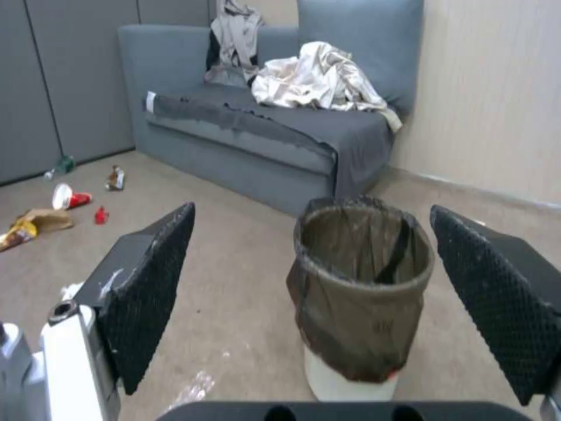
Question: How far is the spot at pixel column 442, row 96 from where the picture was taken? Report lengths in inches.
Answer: It's 54.9 inches away.

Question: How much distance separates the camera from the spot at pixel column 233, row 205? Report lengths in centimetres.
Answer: Close to 124.1 centimetres.

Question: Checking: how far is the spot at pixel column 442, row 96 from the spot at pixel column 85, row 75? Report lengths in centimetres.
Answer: They're about 186.2 centimetres apart.

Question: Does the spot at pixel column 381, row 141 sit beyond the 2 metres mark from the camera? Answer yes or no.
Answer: No

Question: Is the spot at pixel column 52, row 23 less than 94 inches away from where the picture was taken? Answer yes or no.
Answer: Yes

